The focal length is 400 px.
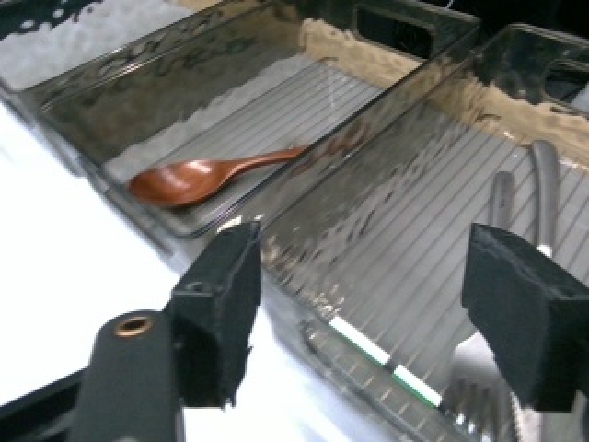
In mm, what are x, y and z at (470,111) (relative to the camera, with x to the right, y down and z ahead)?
(140, -87, 308)

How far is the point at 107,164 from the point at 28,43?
16.5 centimetres

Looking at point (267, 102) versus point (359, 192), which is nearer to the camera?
point (359, 192)

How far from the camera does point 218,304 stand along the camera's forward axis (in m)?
0.069

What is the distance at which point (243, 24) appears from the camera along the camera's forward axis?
34.0 centimetres

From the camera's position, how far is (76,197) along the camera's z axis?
307 millimetres

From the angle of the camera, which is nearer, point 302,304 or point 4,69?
point 302,304

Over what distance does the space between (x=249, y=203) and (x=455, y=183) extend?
16.8cm

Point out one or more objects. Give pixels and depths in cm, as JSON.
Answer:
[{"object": "metal fork", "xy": [485, 387], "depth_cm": 18.9}, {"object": "red-brown wooden spoon", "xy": [201, 174], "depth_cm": 28.6}]

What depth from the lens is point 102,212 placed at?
0.965 feet

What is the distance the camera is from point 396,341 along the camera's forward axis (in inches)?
8.29

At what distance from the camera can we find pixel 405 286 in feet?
0.753

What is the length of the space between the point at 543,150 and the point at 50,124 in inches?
13.00

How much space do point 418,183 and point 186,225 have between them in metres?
0.164

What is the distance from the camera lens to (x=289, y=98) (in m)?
0.359

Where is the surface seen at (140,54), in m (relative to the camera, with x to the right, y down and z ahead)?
(-0.109, -0.119, 0.293)

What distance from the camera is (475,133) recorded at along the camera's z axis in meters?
0.311
